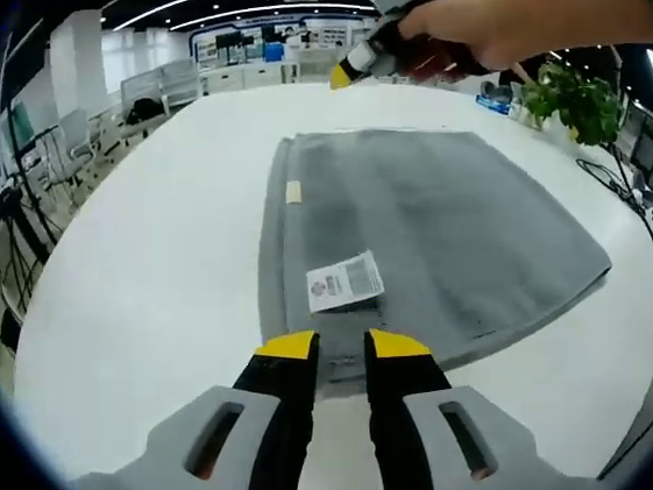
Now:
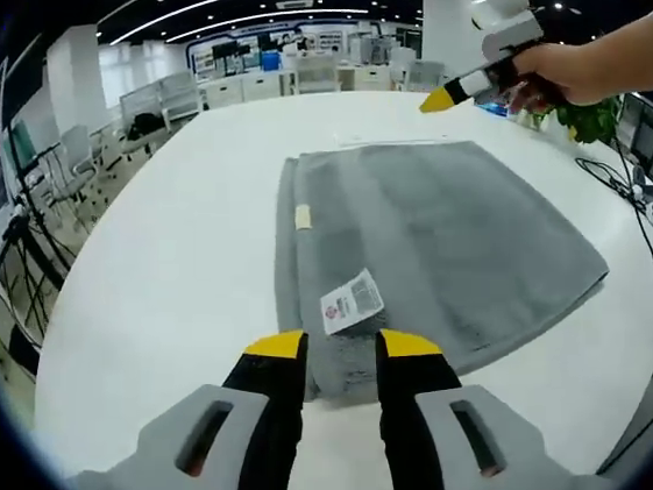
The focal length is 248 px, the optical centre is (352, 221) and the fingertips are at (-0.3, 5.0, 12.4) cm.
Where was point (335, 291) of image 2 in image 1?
[326, 268]
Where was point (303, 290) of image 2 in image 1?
[287, 262]
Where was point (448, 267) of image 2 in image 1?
[446, 249]
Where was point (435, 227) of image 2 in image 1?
[433, 210]
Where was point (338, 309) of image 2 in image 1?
[327, 286]
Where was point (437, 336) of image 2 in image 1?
[432, 326]
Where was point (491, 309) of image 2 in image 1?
[491, 295]
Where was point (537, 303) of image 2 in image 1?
[539, 292]
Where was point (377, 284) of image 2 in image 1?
[378, 268]
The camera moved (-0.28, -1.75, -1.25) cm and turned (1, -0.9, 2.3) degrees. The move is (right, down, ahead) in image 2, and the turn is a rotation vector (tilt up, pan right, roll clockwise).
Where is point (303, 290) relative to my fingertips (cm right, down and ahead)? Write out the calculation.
Same point in image 1: (287, 262)
Lens distortion: too large to triangulate
Estimated depth ≈ 19.4 cm
Right of the camera ≈ -4.0 cm
Down from the camera ≈ 5.6 cm
From the fingertips = (right, down, depth) - fingertips = (-4.0, 5.6, 19.4) - (-0.3, 5.0, 12.4) = (-3.7, 0.6, 7.0) cm
Would closing now pinch that exact spot? no
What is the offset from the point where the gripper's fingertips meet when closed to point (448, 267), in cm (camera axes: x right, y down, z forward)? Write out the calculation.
Same point in image 1: (446, 249)
Lens distortion: too large to triangulate
Estimated depth ≈ 21.4 cm
Right of the camera ≈ 8.9 cm
Down from the camera ≈ 4.2 cm
From the fingertips = (right, down, depth) - fingertips = (8.9, 4.2, 21.4) - (-0.3, 5.0, 12.4) = (9.2, -0.8, 9.0) cm
Would closing now pinch that exact spot? no
